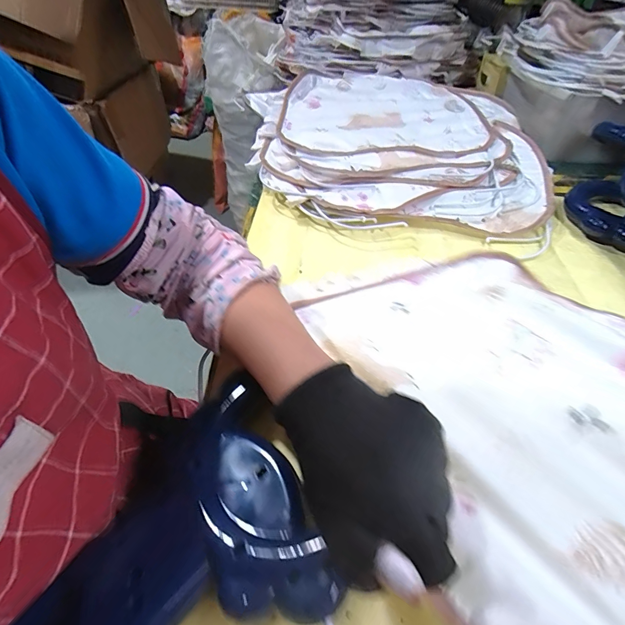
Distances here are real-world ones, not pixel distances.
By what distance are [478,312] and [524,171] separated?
1.170 feet

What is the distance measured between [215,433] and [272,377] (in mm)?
79

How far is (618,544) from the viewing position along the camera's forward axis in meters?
0.23

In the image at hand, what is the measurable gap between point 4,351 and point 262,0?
2816mm

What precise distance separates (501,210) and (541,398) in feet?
1.13

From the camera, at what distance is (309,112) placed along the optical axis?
73.5 centimetres

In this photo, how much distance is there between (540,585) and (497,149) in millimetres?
627

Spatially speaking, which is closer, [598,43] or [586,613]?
[586,613]

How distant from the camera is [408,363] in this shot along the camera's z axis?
13.79 inches

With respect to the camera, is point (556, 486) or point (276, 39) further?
point (276, 39)

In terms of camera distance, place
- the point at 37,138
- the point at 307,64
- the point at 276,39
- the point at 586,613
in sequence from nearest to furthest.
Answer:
the point at 586,613 → the point at 37,138 → the point at 307,64 → the point at 276,39

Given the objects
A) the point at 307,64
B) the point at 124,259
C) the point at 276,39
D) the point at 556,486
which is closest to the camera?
the point at 556,486

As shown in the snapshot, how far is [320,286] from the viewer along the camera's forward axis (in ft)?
1.48

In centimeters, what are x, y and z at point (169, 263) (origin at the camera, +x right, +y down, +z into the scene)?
(-12.0, -4.1, 31.4)

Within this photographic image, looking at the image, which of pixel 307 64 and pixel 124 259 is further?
pixel 307 64

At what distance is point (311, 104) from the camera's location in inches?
29.64

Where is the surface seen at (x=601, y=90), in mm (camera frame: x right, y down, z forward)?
(476, -365, 617)

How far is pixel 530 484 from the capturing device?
259 mm

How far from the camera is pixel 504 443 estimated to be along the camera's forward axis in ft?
0.93

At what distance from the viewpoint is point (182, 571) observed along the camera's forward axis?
22.0 centimetres

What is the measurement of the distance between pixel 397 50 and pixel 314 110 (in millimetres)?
440

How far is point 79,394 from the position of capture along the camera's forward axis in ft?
0.87

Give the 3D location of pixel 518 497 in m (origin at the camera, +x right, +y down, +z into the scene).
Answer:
(0.139, 0.125, 0.253)
